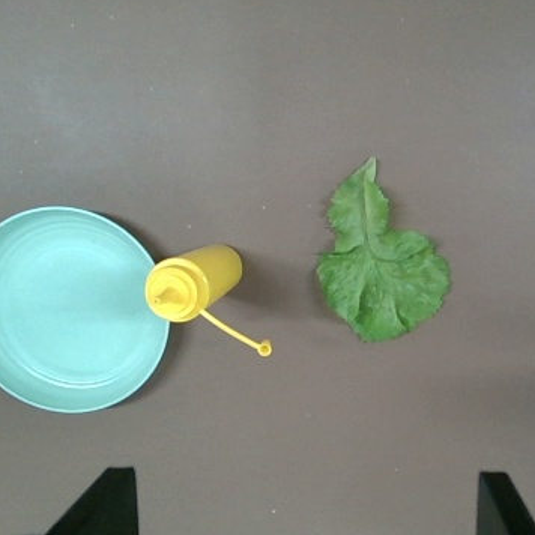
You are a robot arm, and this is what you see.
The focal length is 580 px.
<question>Determine the left-right offset of the leaf from the fingertips.
[A] 2 inches left
[B] 2 inches right</question>
<answer>B</answer>
<question>Please report the up or down distance, in the wrist camera image, between the gripper's pointing line and the yellow squeeze bottle.
[A] 1 inch up
[B] 1 inch down</question>
<answer>A</answer>
<question>What's the sideways correction so the jaws line up with the yellow squeeze bottle?
[A] 4 inches right
[B] 4 inches left</question>
<answer>B</answer>
<question>how far till the fingertips are even with the yellow squeeze bottle
[A] 10 inches
[B] 5 inches</question>
<answer>A</answer>
<question>How far forward must the end effector still travel before its fingertips come level with the leaf?
[A] 16 inches
[B] 11 inches</question>
<answer>A</answer>
